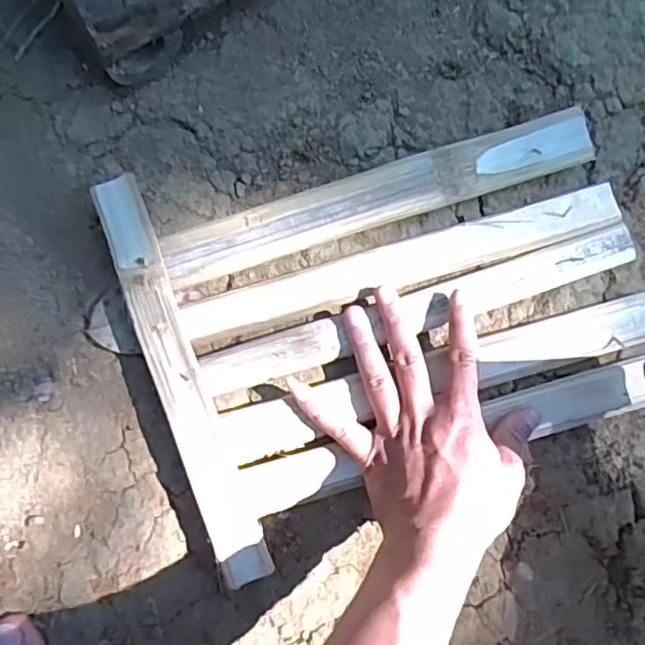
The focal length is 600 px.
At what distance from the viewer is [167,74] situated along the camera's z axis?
449 mm

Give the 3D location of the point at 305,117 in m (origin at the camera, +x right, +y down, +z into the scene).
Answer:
(-0.013, -0.155, 0.453)

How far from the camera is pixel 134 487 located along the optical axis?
42.1cm

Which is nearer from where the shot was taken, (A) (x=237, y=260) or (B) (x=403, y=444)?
(B) (x=403, y=444)

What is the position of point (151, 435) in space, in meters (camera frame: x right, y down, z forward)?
(-0.122, 0.081, 0.427)

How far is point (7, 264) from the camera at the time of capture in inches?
17.26

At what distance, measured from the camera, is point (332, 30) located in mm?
462

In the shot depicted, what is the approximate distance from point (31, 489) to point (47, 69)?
1.007 ft

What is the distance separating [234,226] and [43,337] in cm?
16.0

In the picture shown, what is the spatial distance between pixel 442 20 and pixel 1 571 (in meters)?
0.519

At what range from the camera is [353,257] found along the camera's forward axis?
0.434 meters

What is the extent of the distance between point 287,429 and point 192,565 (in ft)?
0.372

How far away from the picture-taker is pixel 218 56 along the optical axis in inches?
17.85

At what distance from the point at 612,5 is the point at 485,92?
125 millimetres

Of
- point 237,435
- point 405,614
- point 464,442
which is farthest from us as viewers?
point 237,435

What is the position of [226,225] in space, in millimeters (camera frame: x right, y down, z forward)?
(-68, -69, 424)

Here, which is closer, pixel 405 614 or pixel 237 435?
pixel 405 614

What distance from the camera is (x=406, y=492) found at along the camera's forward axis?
365 millimetres

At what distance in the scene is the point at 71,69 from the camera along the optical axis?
0.446 metres

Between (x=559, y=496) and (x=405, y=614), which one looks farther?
(x=559, y=496)

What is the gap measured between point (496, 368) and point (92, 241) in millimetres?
308

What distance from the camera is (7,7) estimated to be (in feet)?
1.465

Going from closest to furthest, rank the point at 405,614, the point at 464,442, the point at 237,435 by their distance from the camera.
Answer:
the point at 405,614 < the point at 464,442 < the point at 237,435
